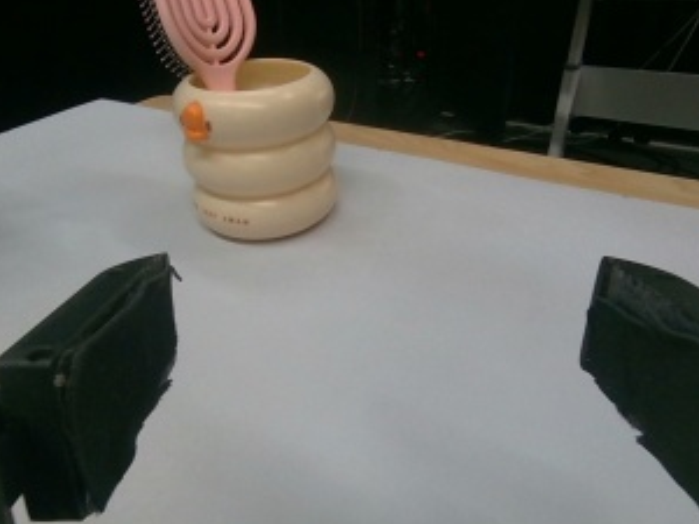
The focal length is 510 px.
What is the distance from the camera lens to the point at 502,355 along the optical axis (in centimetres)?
24.6

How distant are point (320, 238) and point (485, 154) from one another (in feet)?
0.757

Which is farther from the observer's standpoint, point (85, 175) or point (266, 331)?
point (85, 175)

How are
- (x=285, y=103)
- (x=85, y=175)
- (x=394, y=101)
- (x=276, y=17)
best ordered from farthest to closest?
(x=394, y=101), (x=276, y=17), (x=85, y=175), (x=285, y=103)

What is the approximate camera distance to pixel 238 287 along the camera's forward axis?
0.295 metres

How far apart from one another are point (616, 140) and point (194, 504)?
83.67 inches

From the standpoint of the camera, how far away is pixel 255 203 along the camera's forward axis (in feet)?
1.034

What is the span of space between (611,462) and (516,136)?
1.905 meters

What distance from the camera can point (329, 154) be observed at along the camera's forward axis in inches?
13.05

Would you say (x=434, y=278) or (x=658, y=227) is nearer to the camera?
(x=434, y=278)

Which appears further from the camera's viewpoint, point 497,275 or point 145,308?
point 497,275

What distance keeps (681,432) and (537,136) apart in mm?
2075

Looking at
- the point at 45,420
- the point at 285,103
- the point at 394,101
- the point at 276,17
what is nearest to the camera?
the point at 45,420

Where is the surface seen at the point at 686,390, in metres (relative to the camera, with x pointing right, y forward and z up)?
(0.047, 0.072, -0.018)

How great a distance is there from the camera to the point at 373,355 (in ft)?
0.813

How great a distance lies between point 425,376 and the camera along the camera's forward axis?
237 mm

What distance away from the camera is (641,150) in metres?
1.898

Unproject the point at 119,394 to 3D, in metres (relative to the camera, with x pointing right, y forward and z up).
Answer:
(-0.033, 0.071, -0.019)

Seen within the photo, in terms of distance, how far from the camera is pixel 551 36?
175.6 centimetres

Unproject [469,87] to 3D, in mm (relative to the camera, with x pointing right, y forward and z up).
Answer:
(439, 1871, 643)

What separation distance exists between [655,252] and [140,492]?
30.5cm

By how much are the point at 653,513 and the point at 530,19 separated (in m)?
1.780

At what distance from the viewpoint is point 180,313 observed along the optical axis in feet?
0.912
